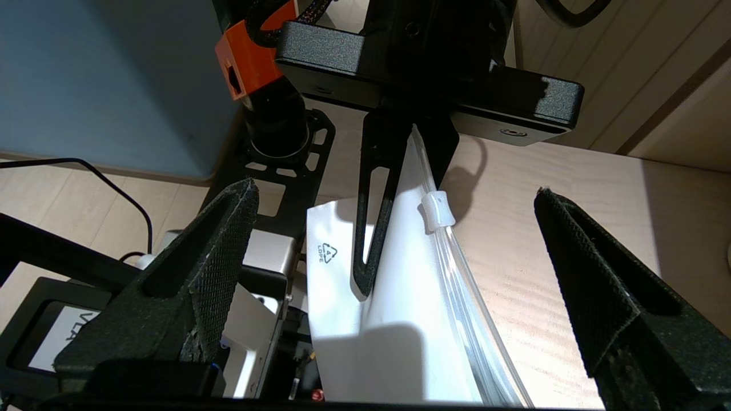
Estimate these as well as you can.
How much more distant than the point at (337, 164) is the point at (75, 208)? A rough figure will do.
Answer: approx. 687 mm
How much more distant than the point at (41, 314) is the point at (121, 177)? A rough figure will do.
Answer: approx. 921 mm
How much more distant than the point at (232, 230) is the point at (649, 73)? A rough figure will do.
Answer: approx. 630 mm
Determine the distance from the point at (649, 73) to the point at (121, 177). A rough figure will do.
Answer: approx. 1584 mm
